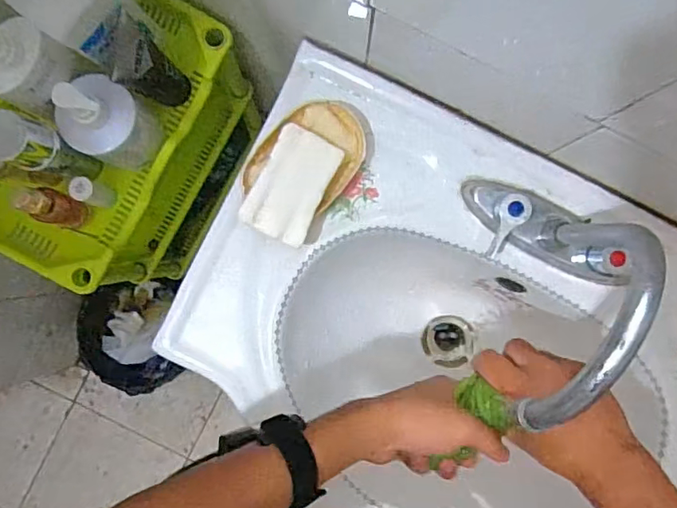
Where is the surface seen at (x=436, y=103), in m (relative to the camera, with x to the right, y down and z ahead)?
(0.100, -0.152, 0.552)

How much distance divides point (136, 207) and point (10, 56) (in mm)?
218

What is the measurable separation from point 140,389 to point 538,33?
1.007 m

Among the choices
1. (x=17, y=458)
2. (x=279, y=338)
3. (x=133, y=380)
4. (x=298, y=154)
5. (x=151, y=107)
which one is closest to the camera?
(x=298, y=154)

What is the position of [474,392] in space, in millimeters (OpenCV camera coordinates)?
(116, 118, 463)

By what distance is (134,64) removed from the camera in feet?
1.701

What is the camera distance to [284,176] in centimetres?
49.5

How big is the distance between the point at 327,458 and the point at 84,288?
37.0 cm

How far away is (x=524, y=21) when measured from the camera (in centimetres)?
52.7

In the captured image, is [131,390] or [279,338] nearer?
[279,338]

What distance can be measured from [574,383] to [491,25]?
0.364 metres

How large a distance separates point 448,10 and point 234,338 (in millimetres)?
385

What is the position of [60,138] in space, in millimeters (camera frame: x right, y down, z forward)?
(-273, -113, 535)

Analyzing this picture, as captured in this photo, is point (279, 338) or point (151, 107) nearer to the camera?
point (279, 338)

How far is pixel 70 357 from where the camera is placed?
125.4 cm

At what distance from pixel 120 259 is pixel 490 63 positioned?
544 millimetres

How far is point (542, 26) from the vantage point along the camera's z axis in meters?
0.525

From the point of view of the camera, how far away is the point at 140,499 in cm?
32.7

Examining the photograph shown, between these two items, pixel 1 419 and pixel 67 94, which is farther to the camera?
pixel 1 419

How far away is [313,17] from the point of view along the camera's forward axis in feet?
1.711

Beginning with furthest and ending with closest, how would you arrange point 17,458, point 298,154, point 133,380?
point 17,458, point 133,380, point 298,154

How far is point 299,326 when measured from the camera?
58.1cm

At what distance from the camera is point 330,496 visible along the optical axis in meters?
0.550
